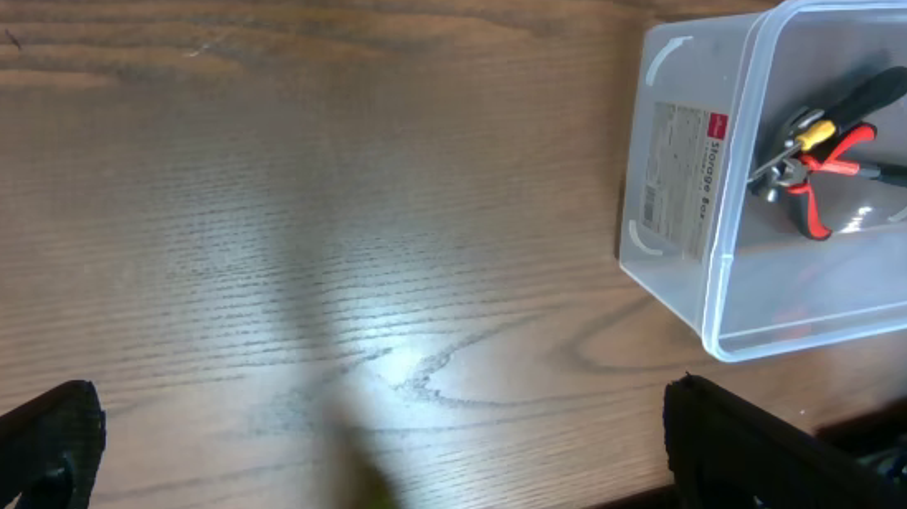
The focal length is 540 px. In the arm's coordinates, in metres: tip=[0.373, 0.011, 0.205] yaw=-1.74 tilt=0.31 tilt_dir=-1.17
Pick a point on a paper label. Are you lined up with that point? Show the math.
Paper label: at (683, 174)
Going straight down, the gripper lands at: (300, 165)
Error right in the image ≈ 0.202 m
Error up in the image ≈ -0.001 m
Image right, in the arm's axes = (cos(yaw), sin(yaw)) = (cos(-1.74), sin(-1.74)) = (-0.168, -0.986)
Image up, in the arm's axes = (-sin(yaw), cos(yaw)) = (0.986, -0.168)
Move = error right × image right + error up × image up = 0.202 × (-0.168, -0.986) + (-0.001) × (0.986, -0.168) = (-0.035, -0.199) m
Goal = tip + move = (0.373, 0.011) + (-0.035, -0.199) = (0.338, -0.188) m
Distance to move = √((-0.035)² + (-0.199)²) = 0.202 m
Lined up (within 0.02 m)? 0.202 ≥ 0.02, so no
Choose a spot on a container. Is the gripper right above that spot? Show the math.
Container: at (774, 293)
Going straight down, the gripper lands at: (300, 165)
Error right in the image ≈ 0.364 m
Error up in the image ≈ -0.116 m
Image right, in the arm's axes = (cos(yaw), sin(yaw)) = (cos(-1.74), sin(-1.74)) = (-0.168, -0.986)
Image up, in the arm's axes = (-sin(yaw), cos(yaw)) = (0.986, -0.168)
Move = error right × image right + error up × image up = 0.364 × (-0.168, -0.986) + (-0.116) × (0.986, -0.168) = (-0.176, -0.339) m
Goal = tip + move = (0.373, 0.011) + (-0.176, -0.339) = (0.197, -0.328) m
Distance to move = √((-0.176)² + (-0.339)²) = 0.382 m
Lined up (within 0.02 m)? 0.382 ≥ 0.02, so no
